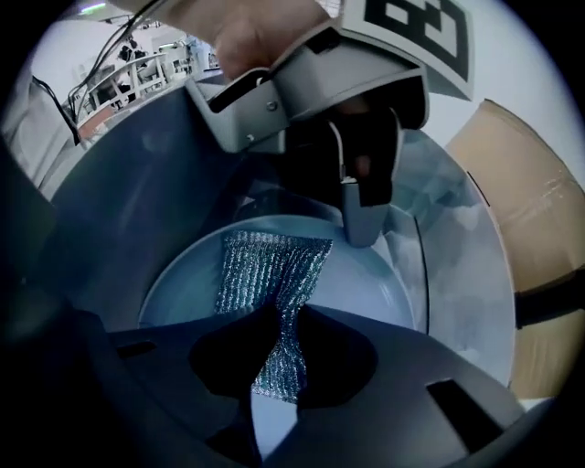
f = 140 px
Need depth of the spot at pixel 363,303 from the camera. [inches]
5.3

Need depth of the spot at pixel 220,218 from the camera. [inches]
5.5

Need depth of the spot at pixel 183,300 from the camera. [inches]
3.6

Need depth of the spot at pixel 341,298 from the camera. [inches]
5.2

